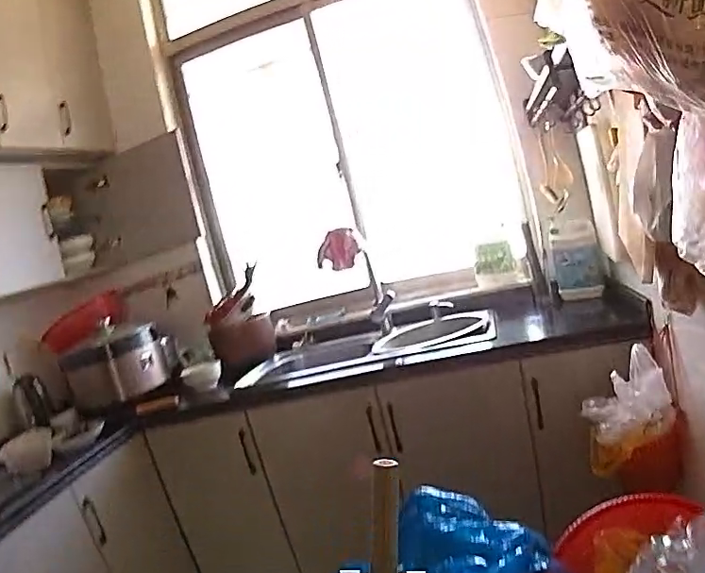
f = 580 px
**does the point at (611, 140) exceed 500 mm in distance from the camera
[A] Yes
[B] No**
[A]

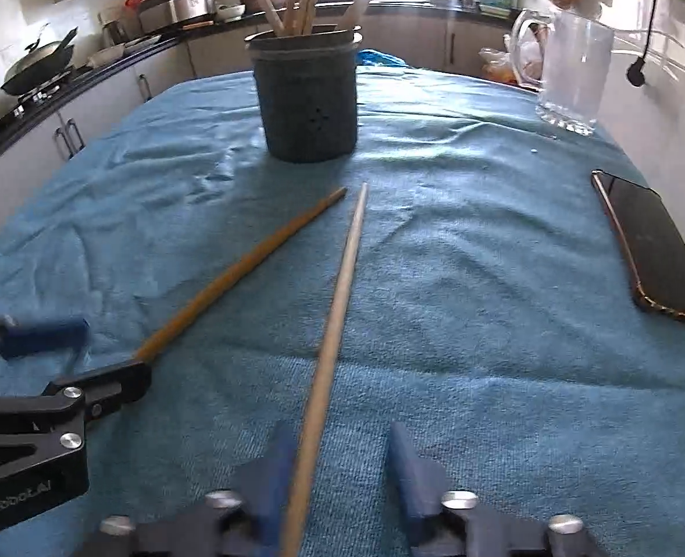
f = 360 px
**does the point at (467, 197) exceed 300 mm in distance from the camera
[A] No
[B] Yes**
[A]

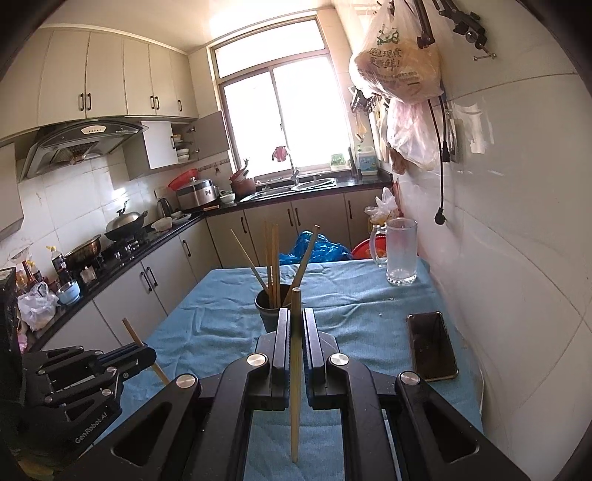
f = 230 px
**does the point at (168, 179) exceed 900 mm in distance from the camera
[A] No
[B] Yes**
[B]

